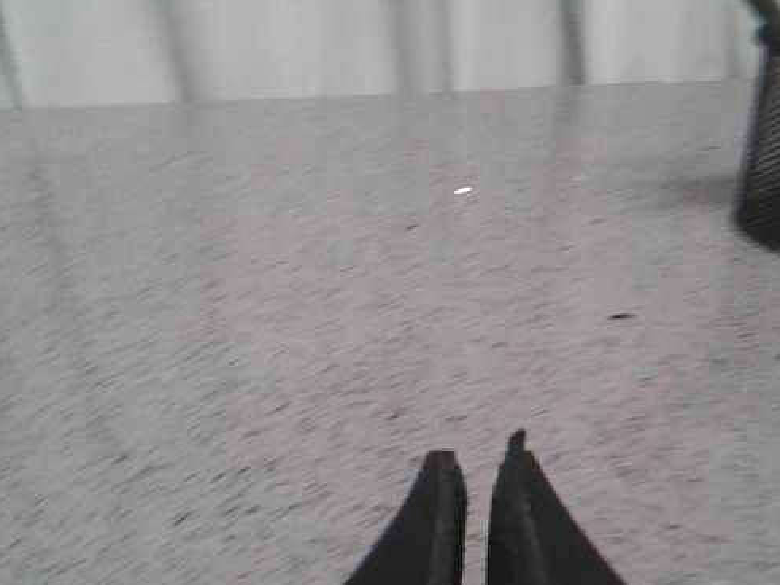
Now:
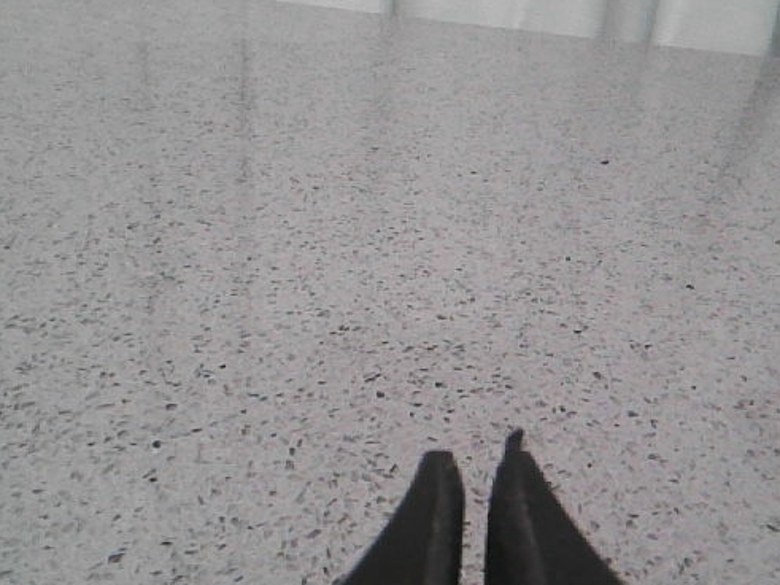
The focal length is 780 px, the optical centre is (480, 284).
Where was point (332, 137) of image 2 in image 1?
[129, 253]
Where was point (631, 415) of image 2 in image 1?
hidden
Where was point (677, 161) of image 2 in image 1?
[483, 212]
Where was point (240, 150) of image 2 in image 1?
[26, 288]
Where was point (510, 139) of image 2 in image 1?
[318, 219]
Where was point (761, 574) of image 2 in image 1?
out of view
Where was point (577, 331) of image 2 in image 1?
[397, 418]
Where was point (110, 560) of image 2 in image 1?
out of view
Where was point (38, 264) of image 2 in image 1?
out of view
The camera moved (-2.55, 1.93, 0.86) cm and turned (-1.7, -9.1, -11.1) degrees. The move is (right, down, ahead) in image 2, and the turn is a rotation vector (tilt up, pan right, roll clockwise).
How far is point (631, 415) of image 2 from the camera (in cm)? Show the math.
Match in image 1: hidden, so can't triangulate
Depth by eye ≈ 22.4 cm
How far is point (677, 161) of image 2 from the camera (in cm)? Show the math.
Match in image 1: (483, 212)
Lens distortion: small
With the camera's turn undone = (483, 212) rotated by (1.7, 9.1, 11.1) degrees = (624, 202)
Shift in x = 624 - 677 = -53 px
Pixels from centre = 624 - 480 = 144 px
Depth = (focal length × move right - pixels from centre × move ahead) / shift = (780 × (-2.55) - 144 × 0.86) / (-53) = (-1989 - 123.84) / (-53) = -2112.84 / (-53) = 39.9 cm
